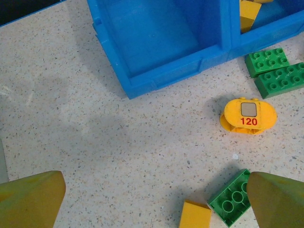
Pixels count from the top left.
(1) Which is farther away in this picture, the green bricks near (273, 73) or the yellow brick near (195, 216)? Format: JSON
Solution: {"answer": "green bricks"}
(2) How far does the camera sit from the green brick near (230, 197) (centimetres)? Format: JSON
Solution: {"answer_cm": 22.1}
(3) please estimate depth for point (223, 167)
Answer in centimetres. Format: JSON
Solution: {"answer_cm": 24.8}
